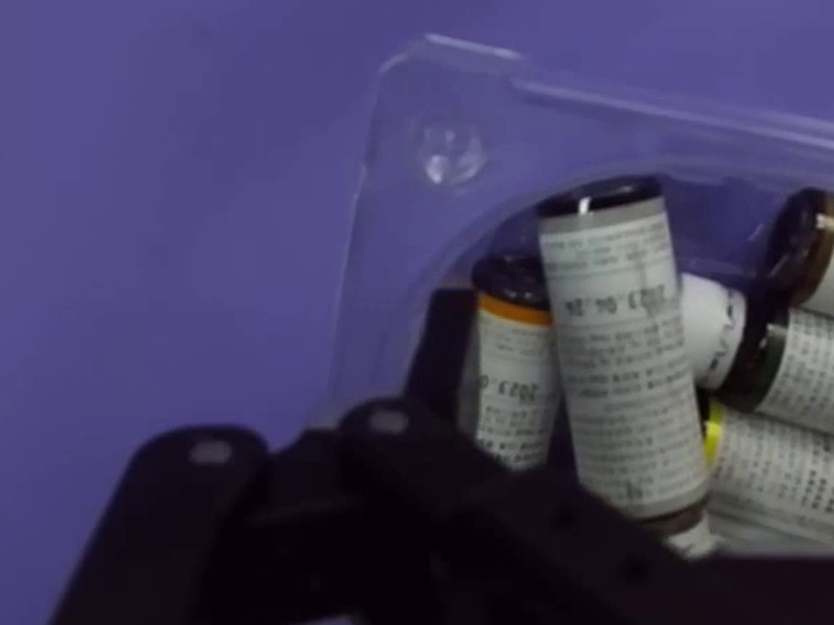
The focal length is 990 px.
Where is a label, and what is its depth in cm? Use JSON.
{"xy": [610, 269], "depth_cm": 16.7}
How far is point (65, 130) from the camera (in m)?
0.204
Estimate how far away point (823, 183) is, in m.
0.201
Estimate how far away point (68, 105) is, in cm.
20.3
